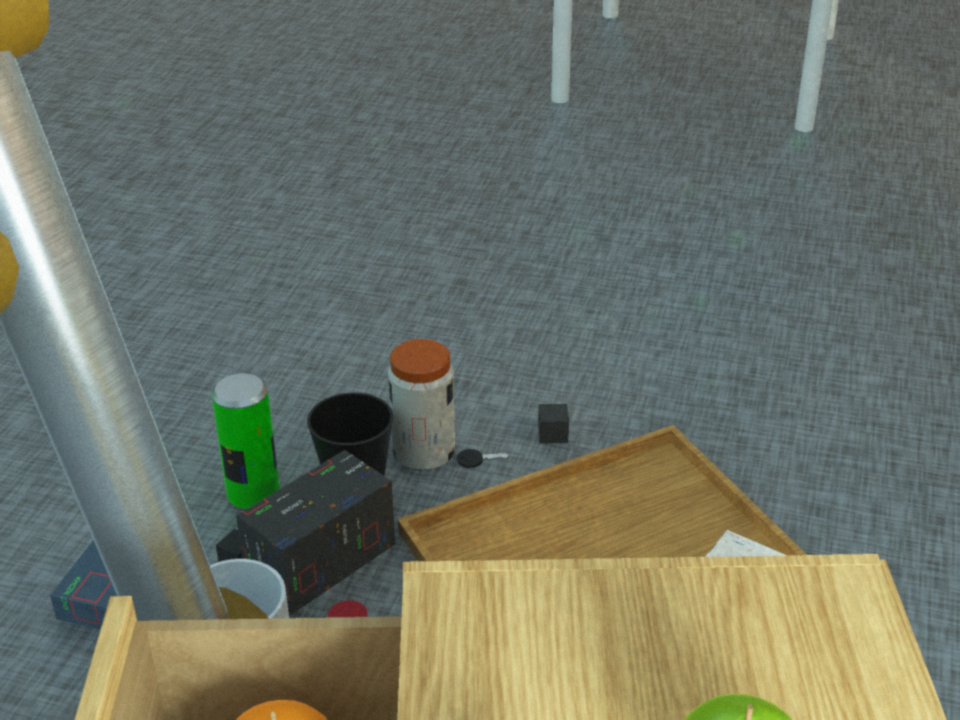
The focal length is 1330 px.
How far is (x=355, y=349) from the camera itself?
5.062ft

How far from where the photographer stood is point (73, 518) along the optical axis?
4.289ft

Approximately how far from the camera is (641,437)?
1.377m

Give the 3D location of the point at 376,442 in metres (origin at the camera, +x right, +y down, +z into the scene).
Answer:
(-0.100, 0.080, 1.287)

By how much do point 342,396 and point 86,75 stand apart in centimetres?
111.8

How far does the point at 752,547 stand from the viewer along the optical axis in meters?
1.028

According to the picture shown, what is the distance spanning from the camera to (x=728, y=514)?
1.302 m

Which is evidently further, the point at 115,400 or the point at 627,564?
the point at 115,400

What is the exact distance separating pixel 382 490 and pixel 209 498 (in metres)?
0.211

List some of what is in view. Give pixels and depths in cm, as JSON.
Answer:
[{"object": "jar", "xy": [422, 404], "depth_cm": 130.9}, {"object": "cup", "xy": [352, 427], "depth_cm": 135.8}]

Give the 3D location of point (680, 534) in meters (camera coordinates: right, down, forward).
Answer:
(0.192, 0.168, 1.279)

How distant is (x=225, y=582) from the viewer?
3.764ft

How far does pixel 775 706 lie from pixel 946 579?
69.2 cm

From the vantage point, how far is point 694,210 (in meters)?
1.809

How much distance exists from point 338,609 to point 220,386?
32.8cm

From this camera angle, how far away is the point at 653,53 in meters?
2.259

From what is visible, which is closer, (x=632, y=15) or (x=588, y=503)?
(x=588, y=503)

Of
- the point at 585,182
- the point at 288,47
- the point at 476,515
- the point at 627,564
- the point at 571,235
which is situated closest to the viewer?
the point at 627,564
